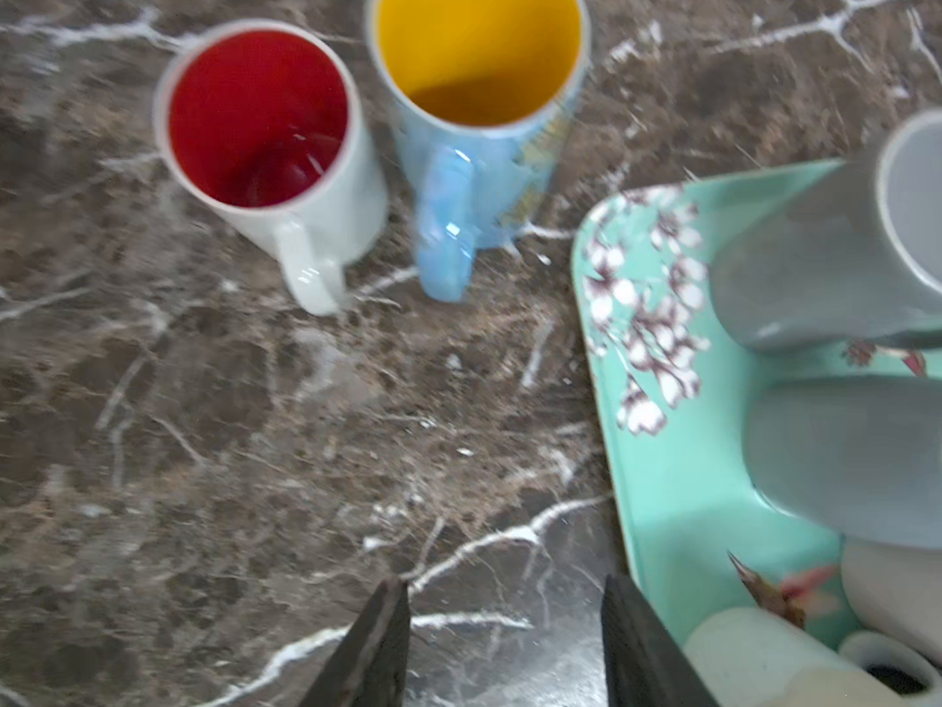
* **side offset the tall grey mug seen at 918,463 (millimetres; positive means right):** +161
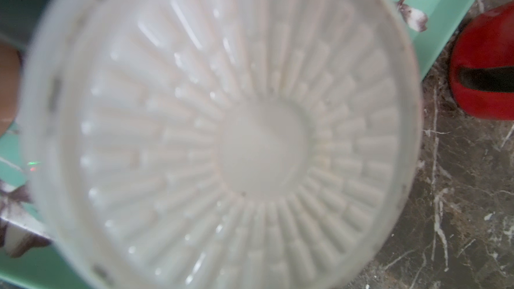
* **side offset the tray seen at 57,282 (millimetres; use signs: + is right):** -108
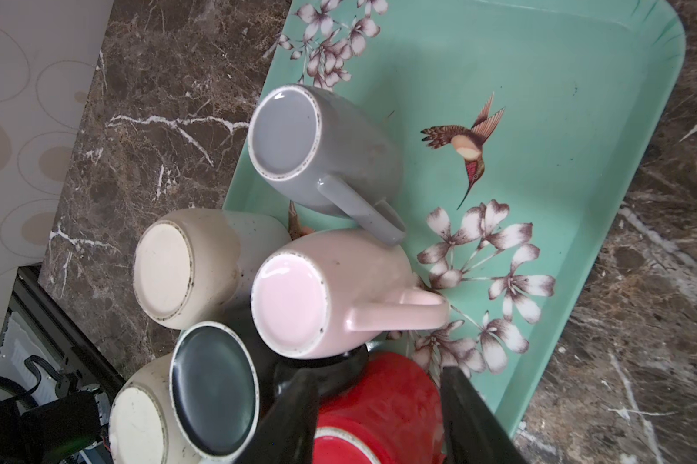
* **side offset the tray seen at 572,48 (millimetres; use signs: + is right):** +135
